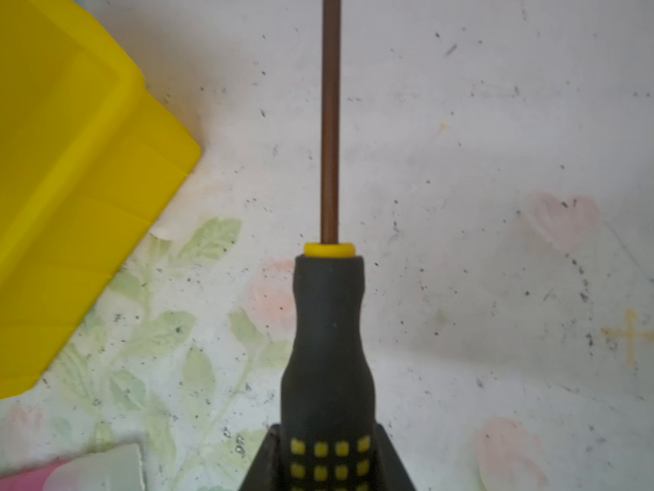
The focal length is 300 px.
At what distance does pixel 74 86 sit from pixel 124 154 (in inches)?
6.19

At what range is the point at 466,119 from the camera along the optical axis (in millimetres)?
192

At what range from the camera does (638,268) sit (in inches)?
6.26

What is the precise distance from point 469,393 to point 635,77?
193 millimetres

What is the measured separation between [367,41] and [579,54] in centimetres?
12.9

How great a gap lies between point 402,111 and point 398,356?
145 millimetres

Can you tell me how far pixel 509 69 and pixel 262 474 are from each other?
0.769ft

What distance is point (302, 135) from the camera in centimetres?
21.5

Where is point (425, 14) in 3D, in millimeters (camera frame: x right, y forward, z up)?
(67, 212, 145)

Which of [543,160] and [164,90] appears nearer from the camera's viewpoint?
[543,160]

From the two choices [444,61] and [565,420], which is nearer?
[565,420]

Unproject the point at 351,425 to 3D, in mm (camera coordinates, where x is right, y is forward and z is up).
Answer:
(6, 69, -39)

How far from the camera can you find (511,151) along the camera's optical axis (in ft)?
0.60

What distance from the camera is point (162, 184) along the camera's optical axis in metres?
0.21

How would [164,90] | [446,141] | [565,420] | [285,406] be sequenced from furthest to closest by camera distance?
[164,90] → [446,141] → [565,420] → [285,406]

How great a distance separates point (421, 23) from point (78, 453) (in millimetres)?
366

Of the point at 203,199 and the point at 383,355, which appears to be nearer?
the point at 383,355

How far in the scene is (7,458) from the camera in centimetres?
21.7

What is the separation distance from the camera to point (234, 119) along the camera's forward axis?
229 mm

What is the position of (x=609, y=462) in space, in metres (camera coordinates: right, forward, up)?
(0.142, 0.146, -0.102)

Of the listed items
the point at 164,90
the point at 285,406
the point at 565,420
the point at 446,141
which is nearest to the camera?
the point at 285,406

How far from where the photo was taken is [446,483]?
0.16 meters

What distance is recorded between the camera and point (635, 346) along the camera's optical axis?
6.02 inches
